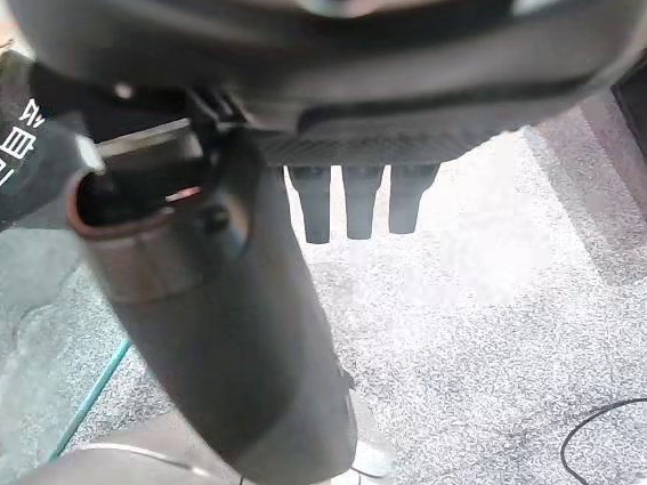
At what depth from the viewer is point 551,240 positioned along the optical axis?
673 millimetres

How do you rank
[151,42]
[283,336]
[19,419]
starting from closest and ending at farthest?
1. [151,42]
2. [283,336]
3. [19,419]

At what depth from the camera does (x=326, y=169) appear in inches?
4.27

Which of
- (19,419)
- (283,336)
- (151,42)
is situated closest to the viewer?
(151,42)

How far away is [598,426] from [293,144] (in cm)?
78.9

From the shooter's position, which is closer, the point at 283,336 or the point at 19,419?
the point at 283,336

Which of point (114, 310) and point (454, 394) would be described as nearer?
point (114, 310)

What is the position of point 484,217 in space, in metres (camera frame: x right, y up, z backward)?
(0.327, 0.050, -0.692)

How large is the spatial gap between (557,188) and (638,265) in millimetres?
210

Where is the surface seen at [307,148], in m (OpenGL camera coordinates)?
(-0.003, 0.018, -0.068)

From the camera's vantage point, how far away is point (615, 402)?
591mm

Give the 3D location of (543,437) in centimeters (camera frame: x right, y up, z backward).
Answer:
(39.0, -34.5, -58.1)

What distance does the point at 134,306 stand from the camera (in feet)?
0.201

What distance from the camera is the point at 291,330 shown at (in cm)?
7.4

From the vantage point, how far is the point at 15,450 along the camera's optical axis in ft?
1.937

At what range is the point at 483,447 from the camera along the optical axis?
0.581 meters

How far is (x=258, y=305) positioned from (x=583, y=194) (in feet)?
2.766

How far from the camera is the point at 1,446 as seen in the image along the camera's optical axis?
0.592 m

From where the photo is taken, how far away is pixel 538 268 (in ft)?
2.162

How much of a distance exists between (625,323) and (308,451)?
0.794m

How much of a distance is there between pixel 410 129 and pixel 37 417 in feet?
2.700

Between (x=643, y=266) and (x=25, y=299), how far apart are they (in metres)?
1.192

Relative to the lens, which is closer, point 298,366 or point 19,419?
point 298,366
